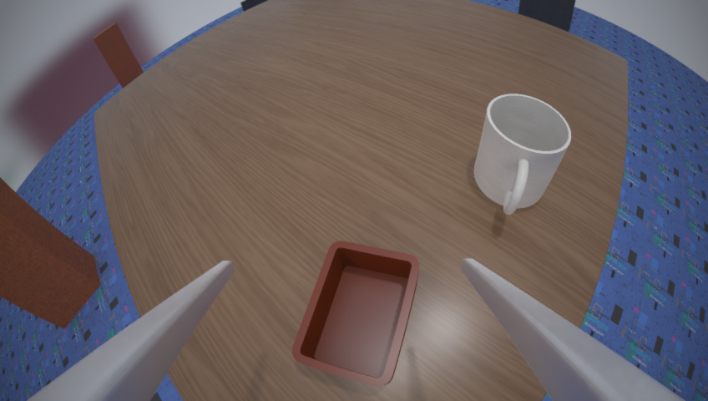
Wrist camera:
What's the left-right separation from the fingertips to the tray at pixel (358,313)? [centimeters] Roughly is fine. 1 centimetre to the right
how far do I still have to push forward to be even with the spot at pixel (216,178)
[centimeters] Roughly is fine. 27 centimetres
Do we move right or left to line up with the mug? right
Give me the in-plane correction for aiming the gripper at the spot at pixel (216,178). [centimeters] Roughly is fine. 19 centimetres to the left, then 1 centimetre up
